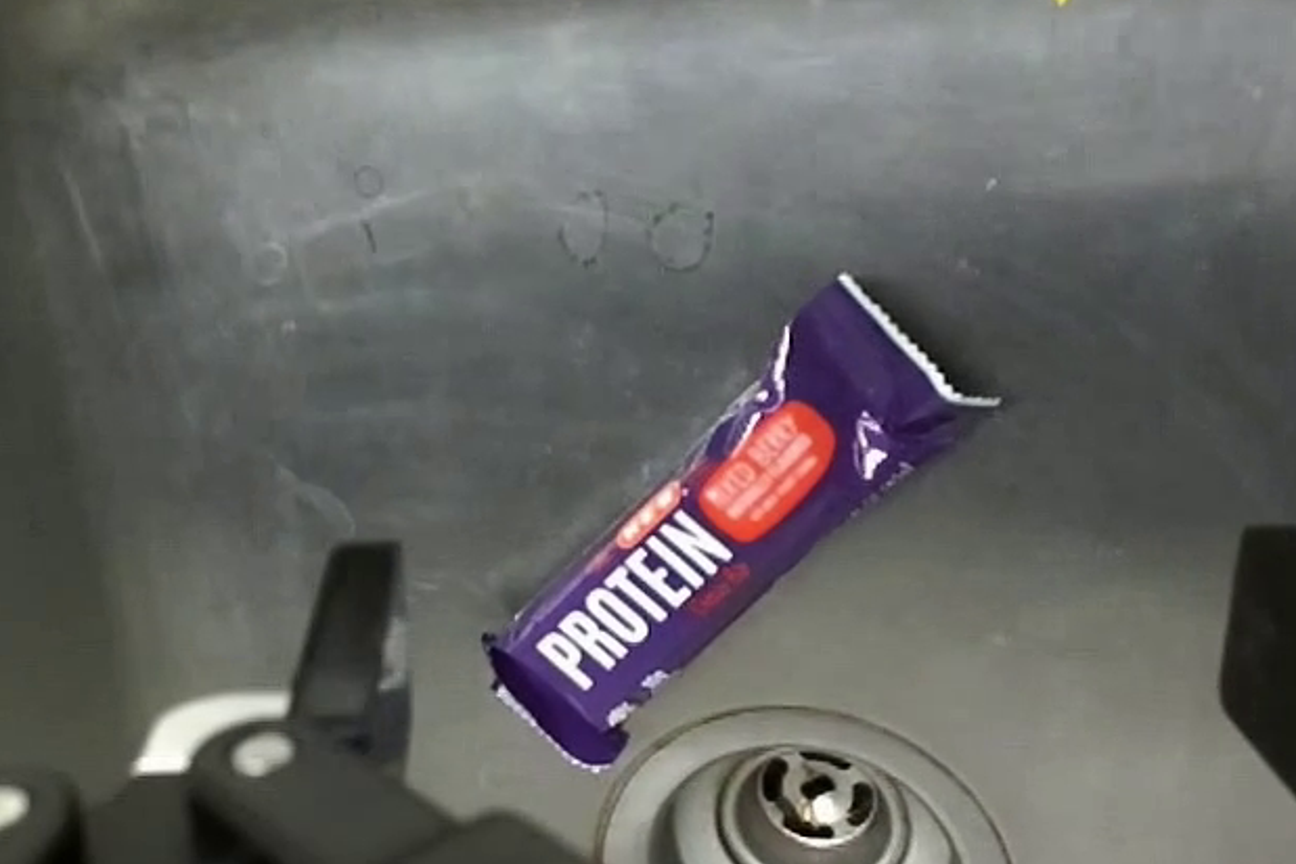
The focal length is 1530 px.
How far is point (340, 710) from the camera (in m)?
0.122
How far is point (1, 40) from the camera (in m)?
0.350
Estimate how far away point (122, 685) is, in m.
0.412
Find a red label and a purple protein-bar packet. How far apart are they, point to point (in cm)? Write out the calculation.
Red label: at (752, 492), depth ≈ 36.4 cm
Purple protein-bar packet: at (844, 413), depth ≈ 35.7 cm
Offset in the image plane ≈ 2.8 cm
Depth offset = 36.4 − 35.7 = 0.7 cm
Total distance = √(offset in the image plane² + depth offset²) = √(2.8² + 0.7²) = 2.9 cm
